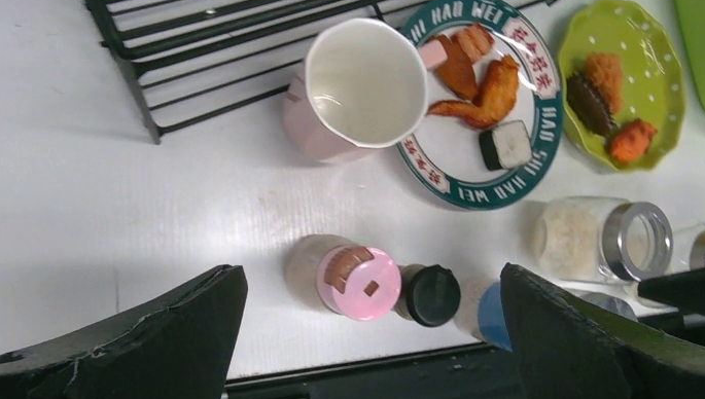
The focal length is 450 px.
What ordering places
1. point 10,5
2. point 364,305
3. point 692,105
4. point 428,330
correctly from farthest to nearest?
1. point 692,105
2. point 428,330
3. point 10,5
4. point 364,305

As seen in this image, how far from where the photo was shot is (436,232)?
1.360 feet

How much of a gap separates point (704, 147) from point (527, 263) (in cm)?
32.2

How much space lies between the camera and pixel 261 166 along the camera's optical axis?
0.367 meters

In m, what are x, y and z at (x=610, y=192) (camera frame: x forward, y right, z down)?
(0.491, 0.294, -0.008)

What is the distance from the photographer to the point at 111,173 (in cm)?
33.2

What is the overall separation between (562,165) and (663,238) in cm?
13.0

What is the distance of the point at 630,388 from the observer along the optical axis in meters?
0.069

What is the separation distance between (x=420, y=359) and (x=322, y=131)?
0.241m

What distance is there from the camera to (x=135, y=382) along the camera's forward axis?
84mm

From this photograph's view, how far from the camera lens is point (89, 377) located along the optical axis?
71mm

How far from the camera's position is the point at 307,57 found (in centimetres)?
26.8

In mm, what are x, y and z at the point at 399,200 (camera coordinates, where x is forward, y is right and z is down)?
(405, 43, 1)

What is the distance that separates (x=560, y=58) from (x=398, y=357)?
341 mm

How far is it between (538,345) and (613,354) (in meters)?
0.038

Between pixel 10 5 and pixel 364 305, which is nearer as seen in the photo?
pixel 364 305

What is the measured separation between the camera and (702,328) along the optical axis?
0.521m

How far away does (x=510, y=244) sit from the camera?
1.446 ft

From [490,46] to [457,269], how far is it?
0.215 metres

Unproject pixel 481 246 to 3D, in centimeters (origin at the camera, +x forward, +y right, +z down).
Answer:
(43.0, 12.6, 4.6)

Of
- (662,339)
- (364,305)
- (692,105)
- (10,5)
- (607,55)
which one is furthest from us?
(692,105)

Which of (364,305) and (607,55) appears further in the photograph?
(607,55)

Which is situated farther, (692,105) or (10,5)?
(692,105)
